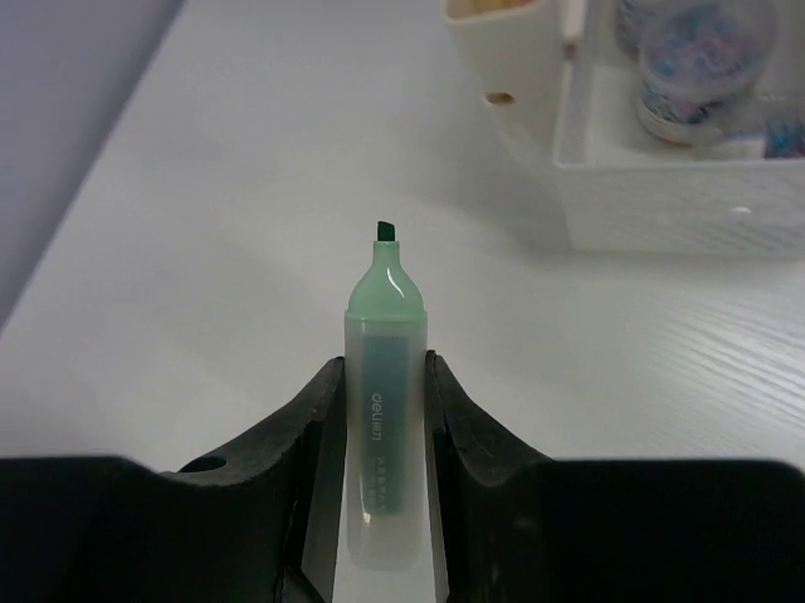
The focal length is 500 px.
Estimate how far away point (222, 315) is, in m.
0.39
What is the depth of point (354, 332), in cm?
13.9
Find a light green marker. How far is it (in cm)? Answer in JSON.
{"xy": [386, 317], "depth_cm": 13.7}
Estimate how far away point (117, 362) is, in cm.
41.7
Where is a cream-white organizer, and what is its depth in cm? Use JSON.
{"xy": [633, 191], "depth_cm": 21.9}
